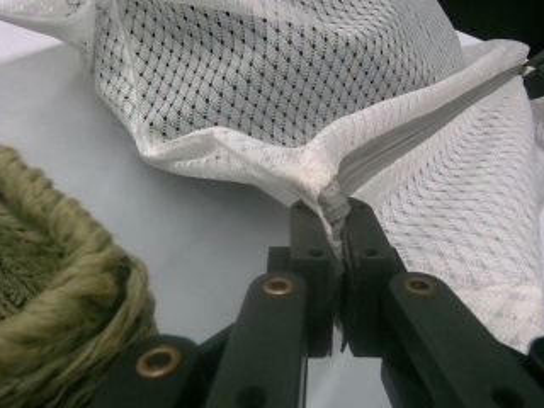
What's the distance from my viewpoint to the zipper at (334,203)? Answer: I'd estimate 10.3 cm.
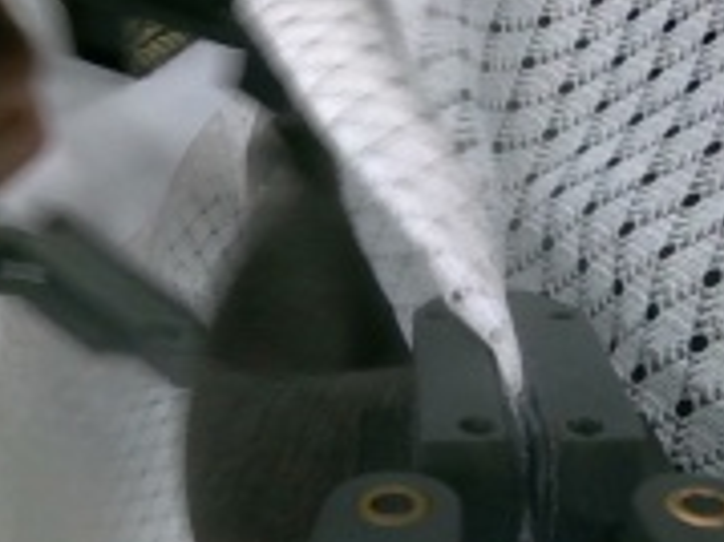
What's the distance from my viewpoint to the surface at (362,58)? Answer: I'd estimate 12.6 cm.
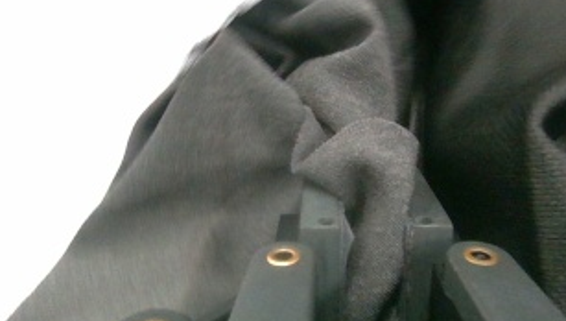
What's the distance from my viewpoint to the surface at (185,257)? Answer: I'd estimate 10.5 cm.
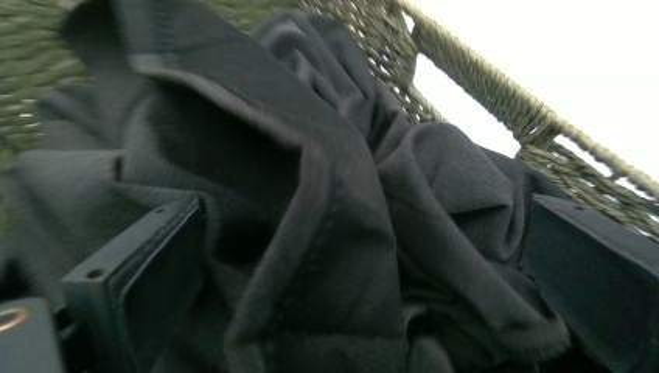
What's the distance from my viewpoint to the basket wall at (498,100)? Answer: I'd estimate 14.9 cm.
